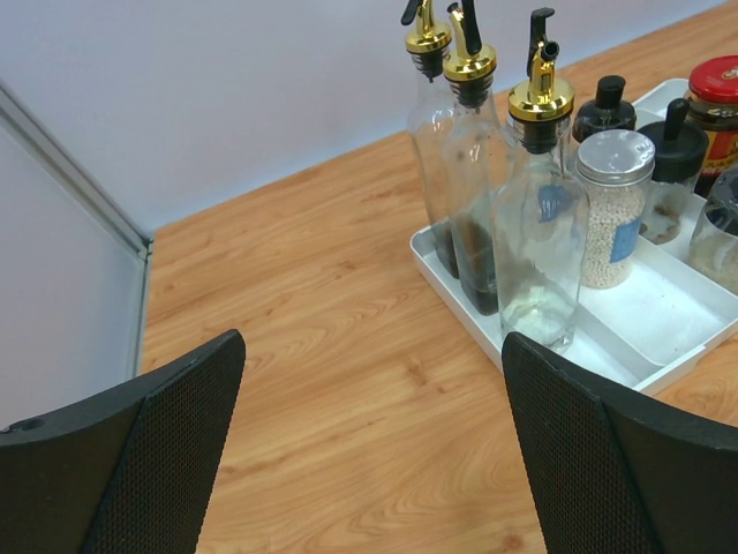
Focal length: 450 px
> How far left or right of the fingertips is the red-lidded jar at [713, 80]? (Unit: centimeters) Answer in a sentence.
The TCP must translate sideways to align with the red-lidded jar at [713, 80], by 30.2 centimeters to the right.
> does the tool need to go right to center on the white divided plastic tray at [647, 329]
Yes.
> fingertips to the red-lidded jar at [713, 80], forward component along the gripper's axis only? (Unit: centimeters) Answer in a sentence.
Depth-wise, along the approach, the red-lidded jar at [713, 80] lies in front of the fingers by 31.7 centimeters.
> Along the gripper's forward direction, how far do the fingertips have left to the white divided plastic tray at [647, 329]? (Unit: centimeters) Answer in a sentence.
The forward distance from the fingertips along the tool axis to the white divided plastic tray at [647, 329] is 15.6 centimeters.
